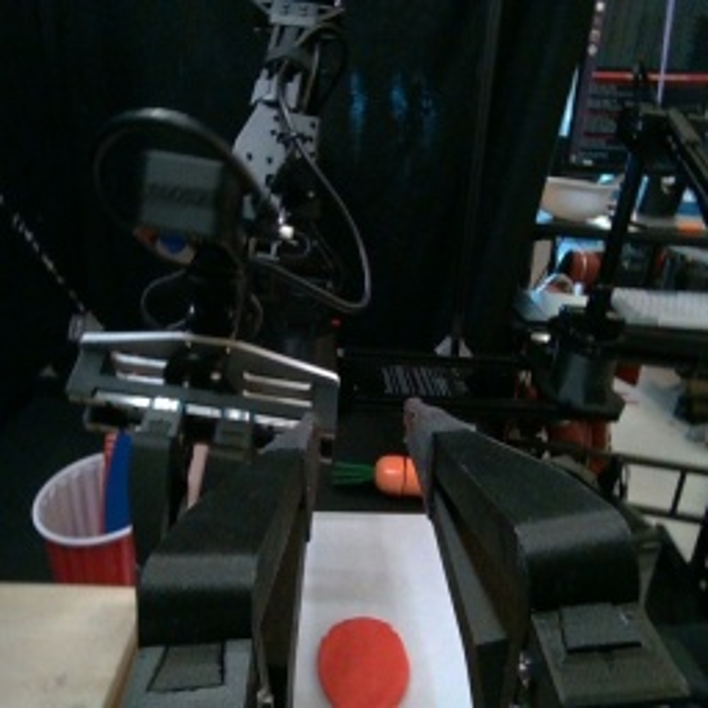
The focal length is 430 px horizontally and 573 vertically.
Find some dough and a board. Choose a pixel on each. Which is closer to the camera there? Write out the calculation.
Dough: at (360, 667), depth ≈ 32.3 cm
Board: at (369, 568), depth ≈ 40.8 cm
Comparison: 32.3 < 40.8
Closer to the camera: dough
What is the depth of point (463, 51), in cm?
67.2
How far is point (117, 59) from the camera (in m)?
0.689
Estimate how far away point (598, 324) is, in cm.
68.3
